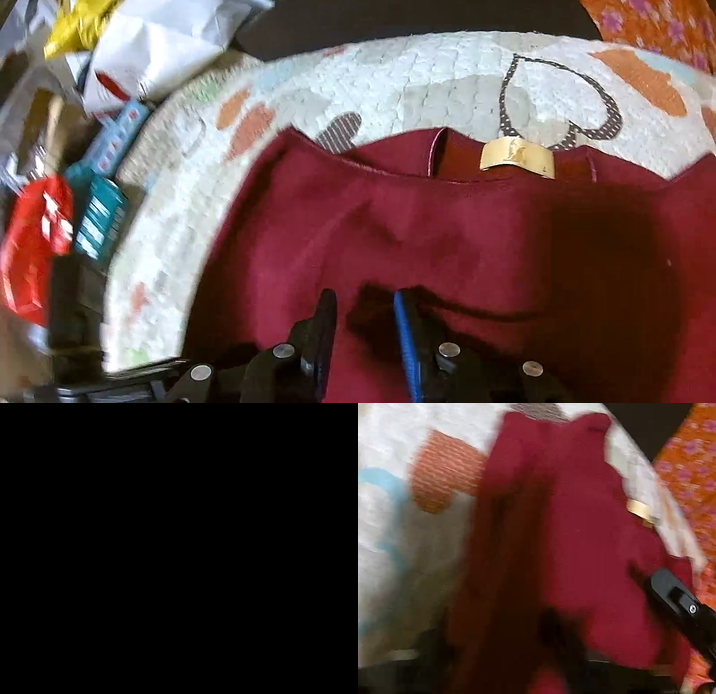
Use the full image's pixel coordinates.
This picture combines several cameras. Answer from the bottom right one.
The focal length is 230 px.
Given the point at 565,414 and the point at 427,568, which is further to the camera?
the point at 565,414

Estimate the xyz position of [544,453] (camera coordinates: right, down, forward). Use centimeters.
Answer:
(0.9, -7.5, 16.8)

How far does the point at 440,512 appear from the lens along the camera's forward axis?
132 millimetres

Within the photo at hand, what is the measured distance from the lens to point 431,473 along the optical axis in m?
0.131

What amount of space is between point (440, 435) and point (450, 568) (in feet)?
0.320

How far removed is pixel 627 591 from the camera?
158mm

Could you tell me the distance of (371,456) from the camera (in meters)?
0.105

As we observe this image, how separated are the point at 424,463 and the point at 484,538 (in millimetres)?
66

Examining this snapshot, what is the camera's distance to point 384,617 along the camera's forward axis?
9.8 centimetres

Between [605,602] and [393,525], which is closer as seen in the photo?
[393,525]

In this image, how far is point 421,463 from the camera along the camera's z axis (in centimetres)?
12.7

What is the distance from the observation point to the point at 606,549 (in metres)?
0.162

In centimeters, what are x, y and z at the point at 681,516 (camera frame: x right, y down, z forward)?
(36.2, -8.3, 47.2)

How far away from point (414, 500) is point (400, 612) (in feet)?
0.225

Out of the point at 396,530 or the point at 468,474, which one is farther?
the point at 468,474

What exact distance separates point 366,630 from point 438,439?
0.134 metres

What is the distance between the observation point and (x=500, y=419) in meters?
0.173
